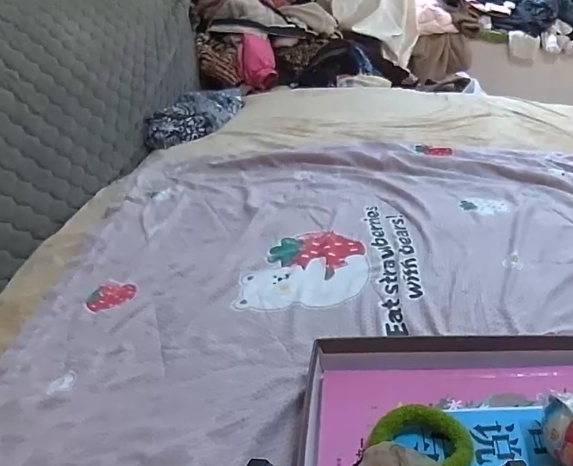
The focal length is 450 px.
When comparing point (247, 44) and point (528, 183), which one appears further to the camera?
point (247, 44)

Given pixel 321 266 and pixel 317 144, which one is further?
pixel 317 144

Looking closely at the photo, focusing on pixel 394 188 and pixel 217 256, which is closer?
pixel 217 256

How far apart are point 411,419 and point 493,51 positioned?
2.651 meters

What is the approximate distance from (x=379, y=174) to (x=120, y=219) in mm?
436

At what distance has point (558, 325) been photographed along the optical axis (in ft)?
1.312

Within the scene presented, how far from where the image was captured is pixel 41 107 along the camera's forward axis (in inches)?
32.02

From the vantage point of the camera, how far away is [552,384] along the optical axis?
329 millimetres

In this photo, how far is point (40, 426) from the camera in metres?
0.359

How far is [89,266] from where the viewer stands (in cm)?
60.4

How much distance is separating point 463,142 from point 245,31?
1.106 metres

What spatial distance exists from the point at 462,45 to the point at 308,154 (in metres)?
2.033

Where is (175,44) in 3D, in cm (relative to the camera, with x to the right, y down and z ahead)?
(-39.5, -64.7, 140.5)

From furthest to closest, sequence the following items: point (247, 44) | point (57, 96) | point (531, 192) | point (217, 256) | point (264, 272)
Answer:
1. point (247, 44)
2. point (57, 96)
3. point (531, 192)
4. point (217, 256)
5. point (264, 272)

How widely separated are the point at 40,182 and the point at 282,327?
64.1cm

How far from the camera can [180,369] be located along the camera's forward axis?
0.409m

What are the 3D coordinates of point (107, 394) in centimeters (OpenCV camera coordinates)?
(-17.7, 14.0, 39.0)

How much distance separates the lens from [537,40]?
2.262m

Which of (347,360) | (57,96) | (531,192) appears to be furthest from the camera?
(57,96)

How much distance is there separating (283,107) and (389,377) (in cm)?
115.1

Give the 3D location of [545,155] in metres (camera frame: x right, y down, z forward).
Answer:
(0.524, -0.190, 0.832)

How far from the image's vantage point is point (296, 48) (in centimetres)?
176.6

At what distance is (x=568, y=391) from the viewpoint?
0.319 m
